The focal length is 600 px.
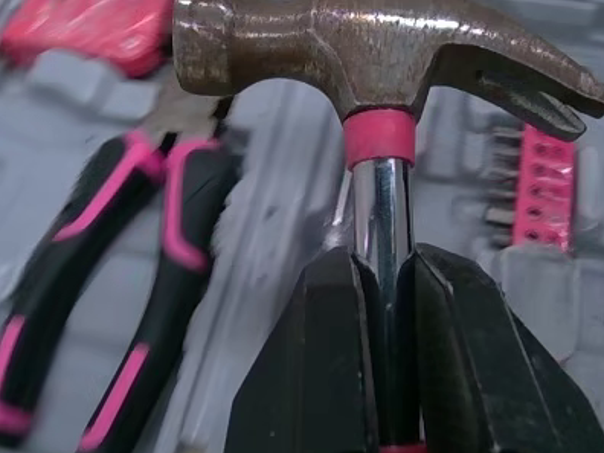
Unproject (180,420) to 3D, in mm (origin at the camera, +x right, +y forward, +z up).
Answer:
(-31, 157, -49)

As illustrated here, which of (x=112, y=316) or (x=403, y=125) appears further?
(x=112, y=316)

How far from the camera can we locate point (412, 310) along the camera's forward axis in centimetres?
9.1

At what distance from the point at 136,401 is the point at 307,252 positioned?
0.198 ft

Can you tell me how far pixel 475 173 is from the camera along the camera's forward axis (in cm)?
18.9

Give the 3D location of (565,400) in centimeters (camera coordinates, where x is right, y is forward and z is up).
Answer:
(2.8, 6.2, -1.8)

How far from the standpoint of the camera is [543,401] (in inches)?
2.41

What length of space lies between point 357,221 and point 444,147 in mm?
103

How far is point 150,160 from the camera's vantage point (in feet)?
0.624

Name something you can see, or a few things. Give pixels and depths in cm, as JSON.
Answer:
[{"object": "hammer", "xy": [377, 43], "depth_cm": 10.2}]

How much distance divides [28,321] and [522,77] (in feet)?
0.464

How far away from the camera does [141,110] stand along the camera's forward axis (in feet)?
0.676

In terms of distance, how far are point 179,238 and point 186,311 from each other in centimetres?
2.1

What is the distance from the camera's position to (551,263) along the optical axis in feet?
0.546

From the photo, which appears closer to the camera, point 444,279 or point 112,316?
point 444,279

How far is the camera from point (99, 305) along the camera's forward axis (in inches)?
7.01

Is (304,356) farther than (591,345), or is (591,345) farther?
(591,345)

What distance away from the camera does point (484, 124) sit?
7.57 inches
